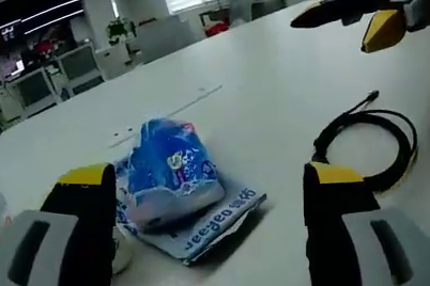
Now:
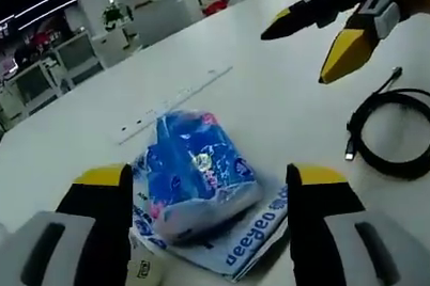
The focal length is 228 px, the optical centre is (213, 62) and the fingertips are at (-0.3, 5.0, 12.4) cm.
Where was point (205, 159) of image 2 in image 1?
[177, 159]
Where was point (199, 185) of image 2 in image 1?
[169, 179]
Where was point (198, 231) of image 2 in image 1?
[166, 220]
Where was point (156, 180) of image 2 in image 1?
[135, 175]
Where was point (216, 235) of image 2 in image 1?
[182, 227]
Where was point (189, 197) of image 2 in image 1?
[157, 185]
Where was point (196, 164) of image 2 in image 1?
[169, 163]
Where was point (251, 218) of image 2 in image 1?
[212, 213]
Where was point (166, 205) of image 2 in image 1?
[138, 191]
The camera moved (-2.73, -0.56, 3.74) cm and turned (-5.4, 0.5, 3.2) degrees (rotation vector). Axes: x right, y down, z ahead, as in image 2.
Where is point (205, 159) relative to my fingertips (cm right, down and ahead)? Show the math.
In image 1: (177, 159)
Lens distortion: too large to triangulate
Depth ~ 19.8 cm
Right of the camera ~ -0.8 cm
Down from the camera ~ 9.1 cm
From the fingertips = (right, down, depth) - fingertips = (-0.8, 9.1, 19.8) - (-0.3, 5.0, 12.4) = (-0.5, 4.1, 7.4) cm
Between the fingers? no
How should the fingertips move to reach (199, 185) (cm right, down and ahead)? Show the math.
In image 1: (169, 179)
Lens distortion: large, but it has little effect on this depth
With the camera's turn undone = (169, 179) rotated by (5.4, -0.5, -3.2) degrees = (175, 155)
Shift in y = 155 - 185 = -30 px
Pixels from centre = 155 - 62 = 93 px
Depth = (focal length * move down - pixels from centre * move ahead) / shift = (228 * (-0.56) - 93 * 3.74) / (-30) = (-127.68 - 347.82) / (-30) = -475.5 / (-30) = 15.8 cm
Right of the camera ~ -1.1 cm
Down from the camera ~ 9.5 cm
From the fingertips = (right, down, depth) - fingertips = (-1.1, 9.5, 15.8) - (-0.3, 5.0, 12.4) = (-0.8, 4.5, 3.4) cm
Between the fingers? no
